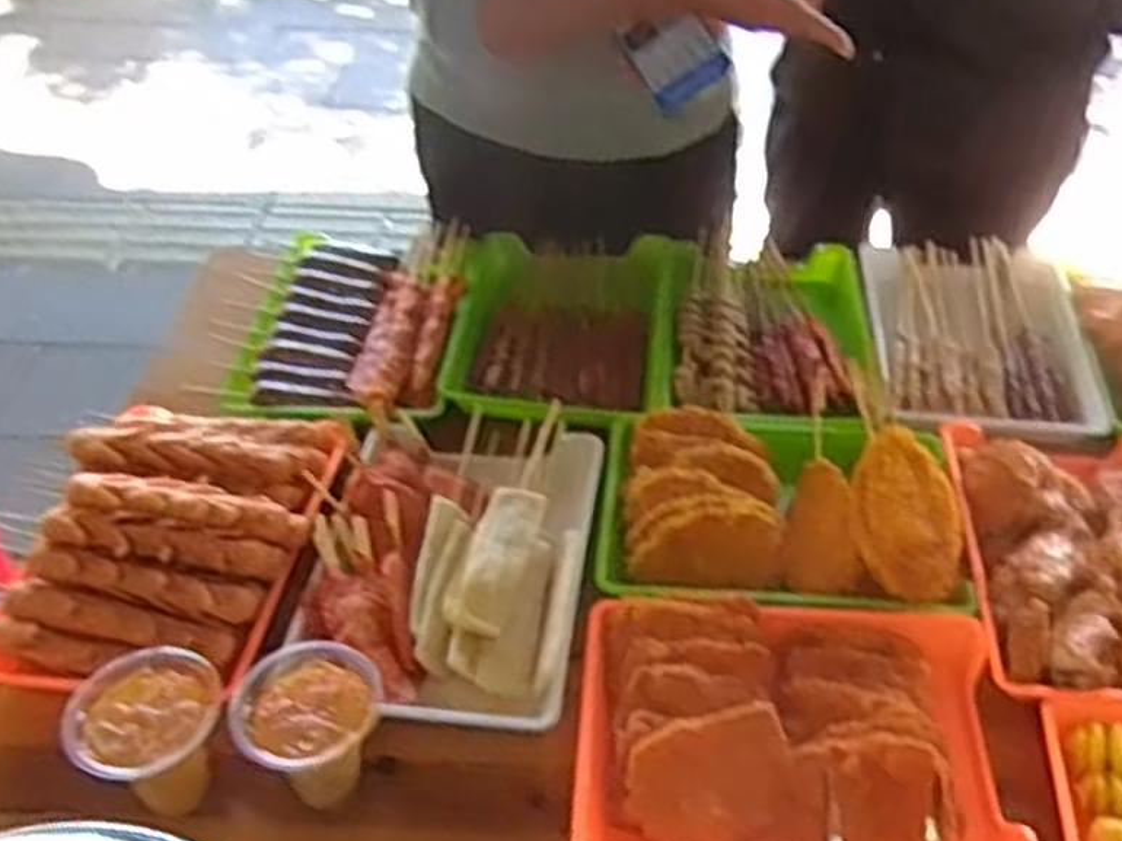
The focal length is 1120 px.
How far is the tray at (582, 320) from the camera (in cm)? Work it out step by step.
Edges: (453, 331), (675, 331)
Physical size: about 23.1 cm
Size in pixels = 675 - 453 = 222 px
Distance from the camera = focal length * physical size / size in pixels = 1120 * 23.1 / 222 = 116.5 cm
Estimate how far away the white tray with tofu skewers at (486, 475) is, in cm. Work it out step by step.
Edges: (564, 427), (513, 732)
Physical size: about 24.9 cm
Size in pixels = sqrt((564 - 513)^2 + (732 - 427)^2) = 309 px
Distance from the camera = focal length * physical size / size in pixels = 1120 * 24.9 / 309 = 90.3 cm
